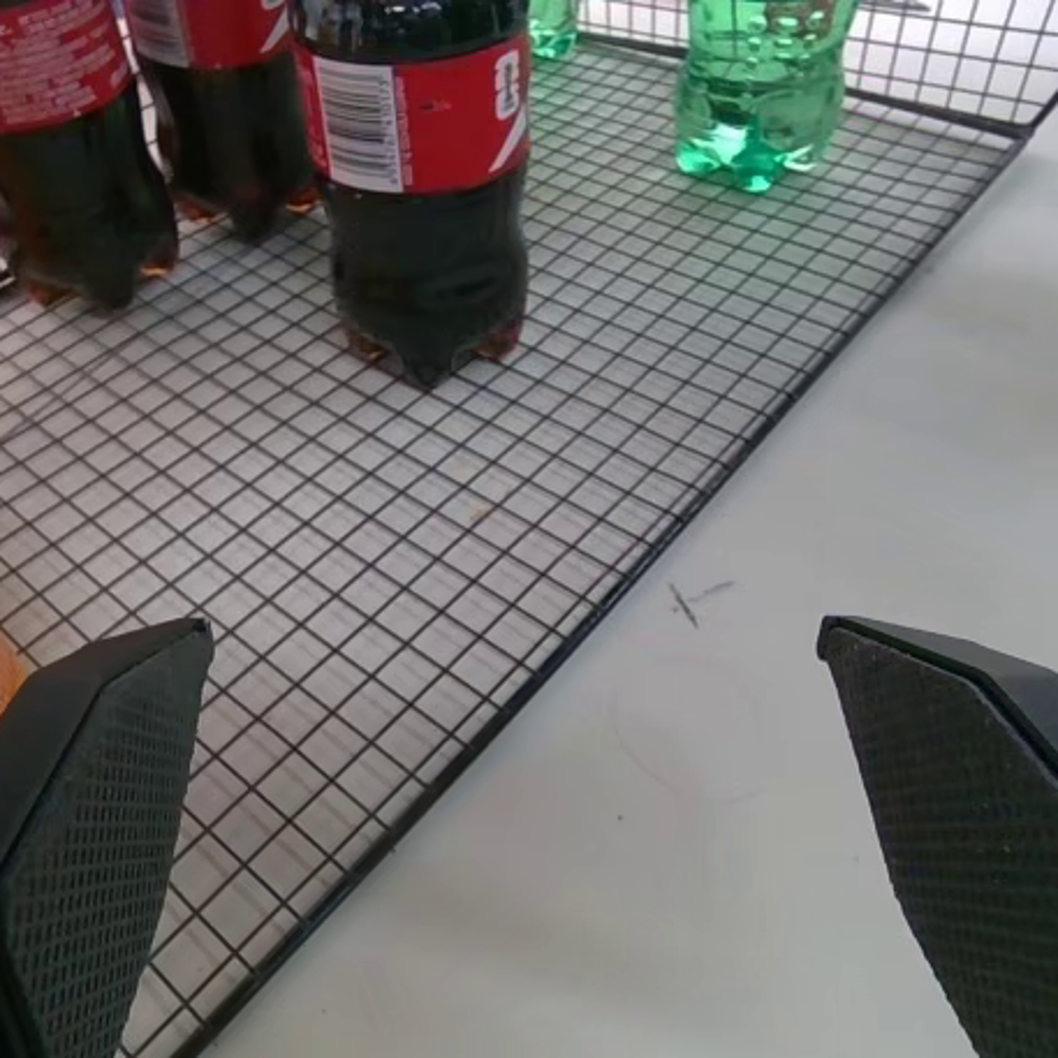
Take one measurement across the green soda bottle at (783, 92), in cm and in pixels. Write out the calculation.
True size ≈ 5.9 cm
Edges: (681, 78), (841, 101)
Size in the image = sqrt((841 - 681)^2 + (101 - 78)^2) = 162 px
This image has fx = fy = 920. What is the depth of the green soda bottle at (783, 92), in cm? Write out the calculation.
Depth = focal length * true size / size in the image = 920 * 5.9 / 162 = 33.5 cm
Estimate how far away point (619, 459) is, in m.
0.26
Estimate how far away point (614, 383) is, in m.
0.28
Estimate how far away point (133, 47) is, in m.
0.29
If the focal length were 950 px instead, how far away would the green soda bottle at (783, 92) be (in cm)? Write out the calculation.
Depth = focal length * true size / size in the image = 950 * 5.9 / 162 = 34.6 cm
